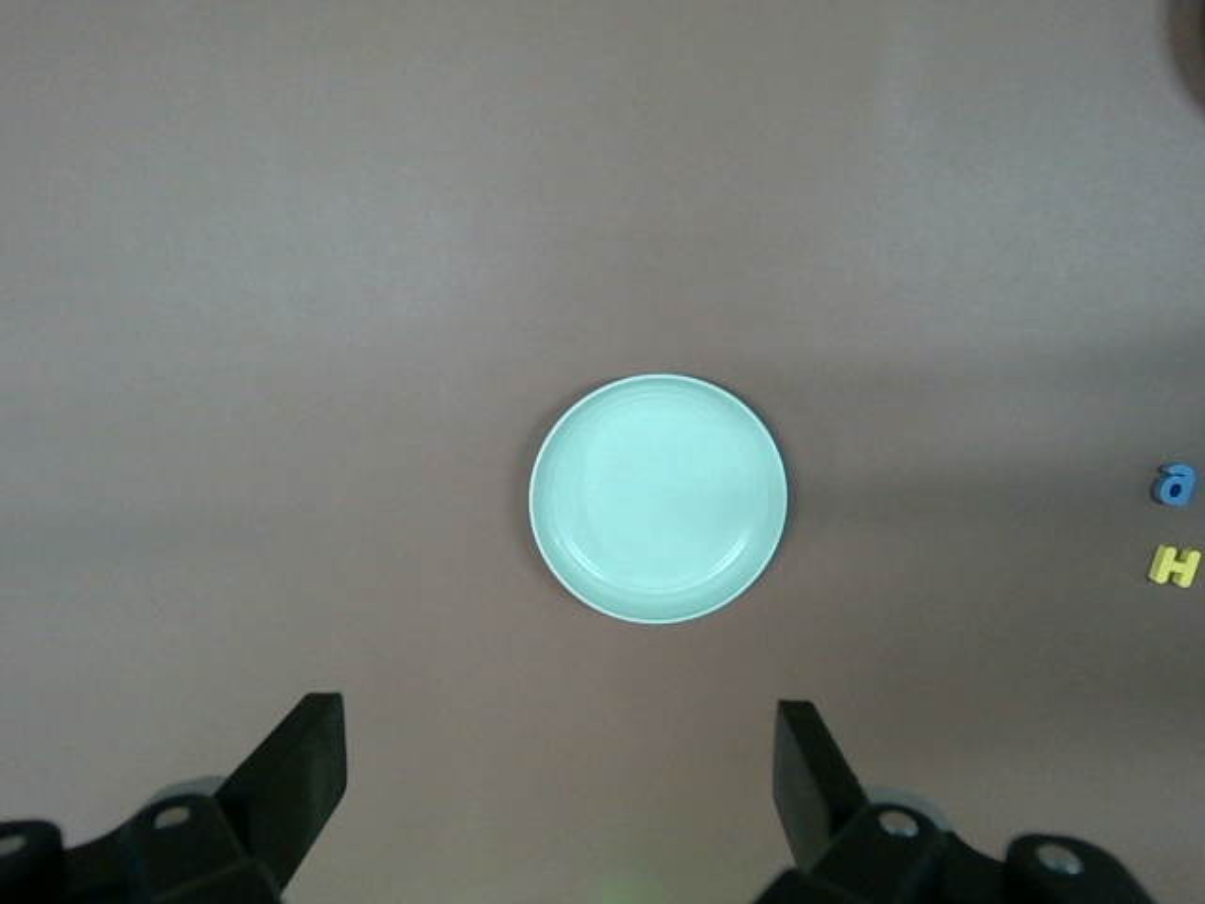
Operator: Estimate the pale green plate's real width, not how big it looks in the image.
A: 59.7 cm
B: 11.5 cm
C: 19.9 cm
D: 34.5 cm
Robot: C
